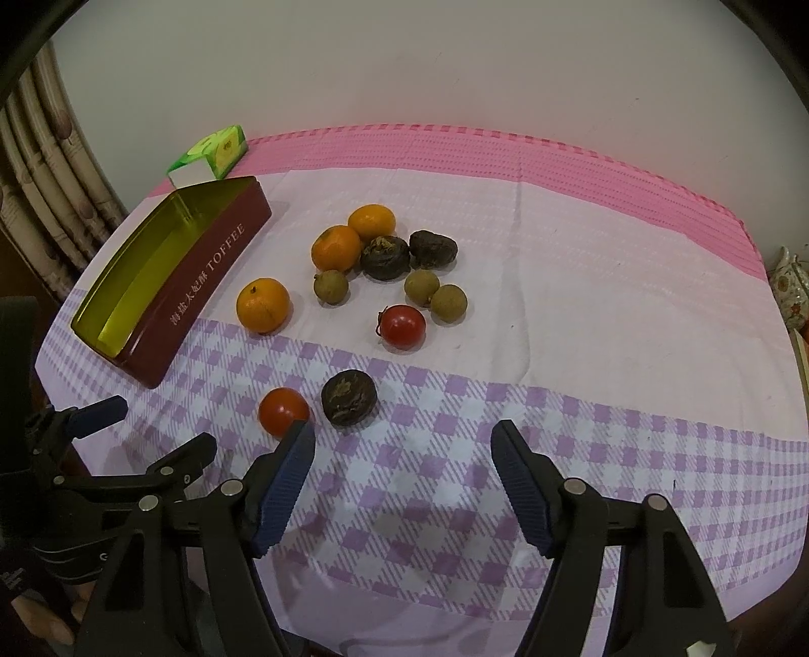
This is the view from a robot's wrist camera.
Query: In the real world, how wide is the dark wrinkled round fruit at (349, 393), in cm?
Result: About 3.2 cm across.
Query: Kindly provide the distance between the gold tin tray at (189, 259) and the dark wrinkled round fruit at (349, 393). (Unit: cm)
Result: roughly 19.0 cm
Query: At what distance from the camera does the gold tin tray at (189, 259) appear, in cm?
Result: Maybe 21.6 cm.
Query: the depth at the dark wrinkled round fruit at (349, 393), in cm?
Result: That's 16.9 cm.
